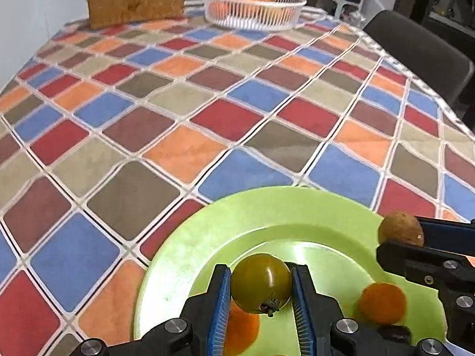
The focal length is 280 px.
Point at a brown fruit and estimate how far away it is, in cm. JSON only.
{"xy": [403, 227], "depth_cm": 14.6}
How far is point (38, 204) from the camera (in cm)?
21.7
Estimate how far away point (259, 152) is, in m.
0.29
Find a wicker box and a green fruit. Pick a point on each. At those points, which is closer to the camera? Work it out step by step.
Wicker box: at (157, 0), depth ~ 54.9 cm
Green fruit: at (262, 279), depth ~ 11.5 cm
Depths: 11.5 < 54.9
Closer: green fruit
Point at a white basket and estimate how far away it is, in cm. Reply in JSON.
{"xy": [280, 15], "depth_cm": 55.5}
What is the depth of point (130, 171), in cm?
25.7
